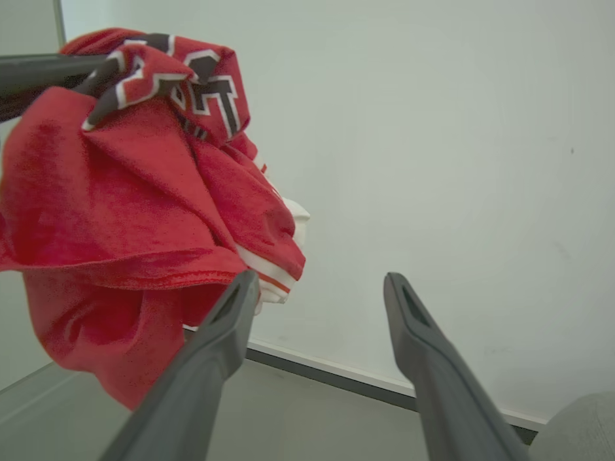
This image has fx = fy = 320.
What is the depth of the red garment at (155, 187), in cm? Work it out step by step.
Actual size ≈ 13.8 cm
Edges: (28, 299), (246, 107)
Size in pixels = √((246 - 28)² + (299 - 107)²) = 290 px
Depth = focal length · actual size / size in pixels = 320 · 13.8 / 290 = 15.2 cm
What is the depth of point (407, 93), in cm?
55.2
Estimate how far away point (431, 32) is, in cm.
50.8
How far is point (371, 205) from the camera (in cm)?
63.9
